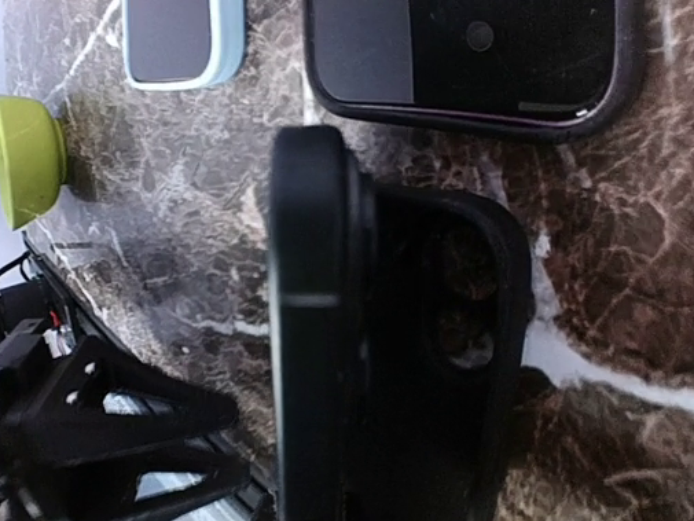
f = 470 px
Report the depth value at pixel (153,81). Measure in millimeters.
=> 159 millimeters
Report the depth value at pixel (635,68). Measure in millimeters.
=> 63 millimeters
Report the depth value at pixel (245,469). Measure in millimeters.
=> 189 millimeters
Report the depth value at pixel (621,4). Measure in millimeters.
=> 59 millimeters
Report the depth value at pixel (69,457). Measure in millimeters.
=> 134 millimeters
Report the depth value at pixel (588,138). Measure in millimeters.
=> 71 millimeters
